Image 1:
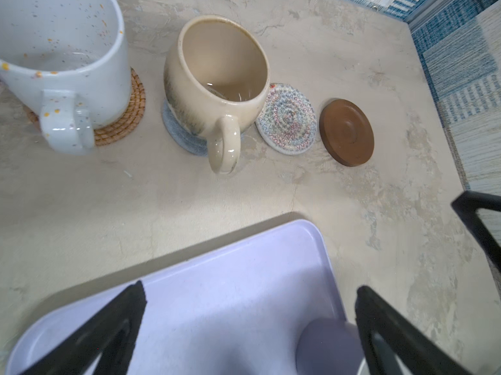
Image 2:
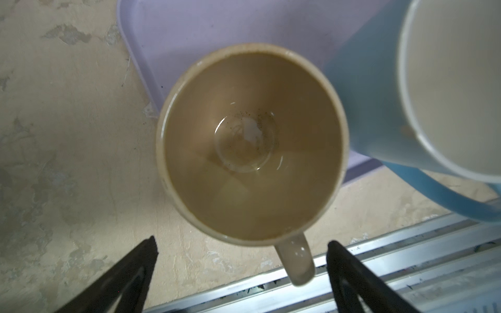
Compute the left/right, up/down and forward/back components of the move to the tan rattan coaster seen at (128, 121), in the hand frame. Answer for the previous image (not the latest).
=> Left 128 millimetres, up 32 millimetres, forward 174 millimetres.
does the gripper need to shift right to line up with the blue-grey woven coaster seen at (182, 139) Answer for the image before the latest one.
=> No.
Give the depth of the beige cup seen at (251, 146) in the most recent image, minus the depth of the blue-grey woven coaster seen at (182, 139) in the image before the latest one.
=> -104 millimetres.
